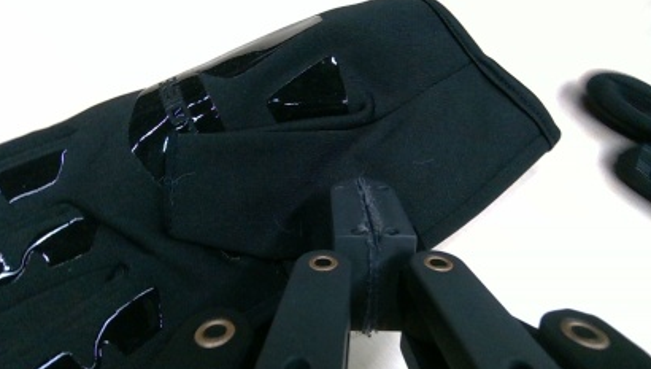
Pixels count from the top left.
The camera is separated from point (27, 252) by 8.7 cm.
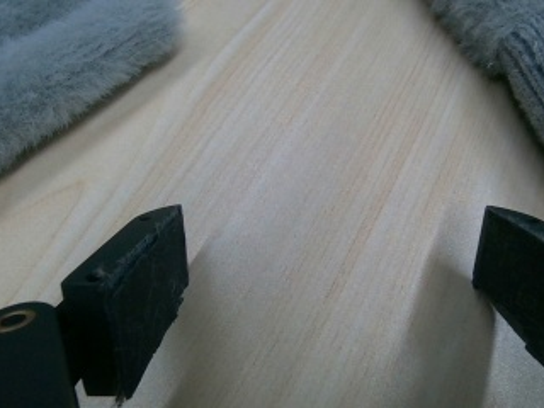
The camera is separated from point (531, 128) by 12.5 cm.
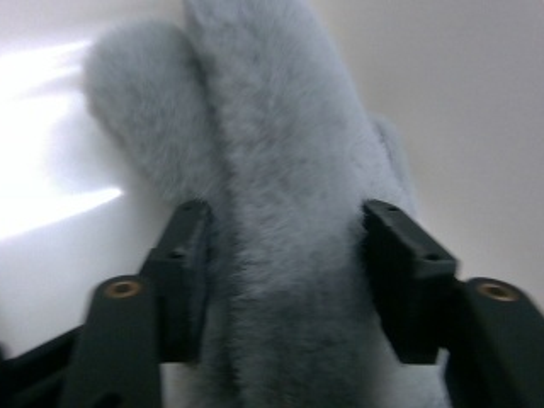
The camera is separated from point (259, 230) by 9.3 cm.
